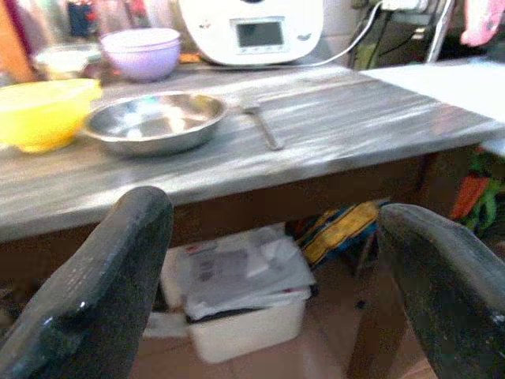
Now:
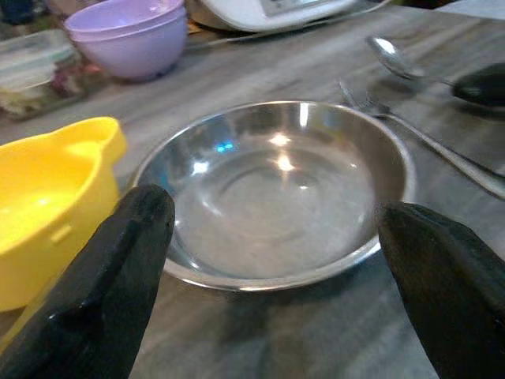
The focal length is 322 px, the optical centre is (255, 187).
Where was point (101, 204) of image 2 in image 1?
[71, 109]
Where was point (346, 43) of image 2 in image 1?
[280, 79]
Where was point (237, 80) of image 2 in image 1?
[197, 89]
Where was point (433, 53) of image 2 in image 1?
[321, 91]
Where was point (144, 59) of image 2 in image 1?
[144, 68]
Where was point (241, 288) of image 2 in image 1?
[111, 141]
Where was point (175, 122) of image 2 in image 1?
hidden
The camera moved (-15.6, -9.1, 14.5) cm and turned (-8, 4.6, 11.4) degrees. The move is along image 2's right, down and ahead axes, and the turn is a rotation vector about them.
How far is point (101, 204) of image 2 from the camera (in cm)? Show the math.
Same point in image 1: (71, 109)
Lens distortion: small
Without the rotation = (71, 109) rotated by (8, -4.6, -11.4) degrees = (9, 99)
Shift in y = 99 − 204 = -105 px
Pixels from centre = 99 − 187 = -88 px
Depth = (focal length × move down − pixels from centre × move ahead) ÷ shift = (322 × (-9.1) − (-88) × 14.5) ÷ (-105) = (-2930.2 − (-1276)) ÷ (-105) = -1654.2 ÷ (-105) = 15.8 cm
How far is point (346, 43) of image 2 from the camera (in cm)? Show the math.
Same point in image 1: (280, 79)
Lens distortion: small
Without the rotation = (280, 79) rotated by (8, -4.6, -11.4) degrees = (227, 26)
Shift in x = 227 − 346 = -119 px
Pixels from centre = 227 − 255 = -28 px
Depth = (focal length × move right − pixels from centre × move ahead) ÷ shift = (322 × (-15.6) − (-28) × 14.5) ÷ (-119) = (-5023.2 − (-406)) ÷ (-119) = -4617.2 ÷ (-119) = 38.8 cm
